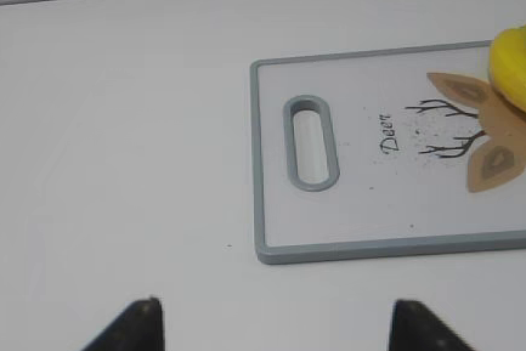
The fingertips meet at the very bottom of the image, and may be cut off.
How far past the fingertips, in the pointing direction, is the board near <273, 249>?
around 28.2 cm
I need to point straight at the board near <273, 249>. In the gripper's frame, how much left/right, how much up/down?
right: 0.3 cm, down: 11.9 cm
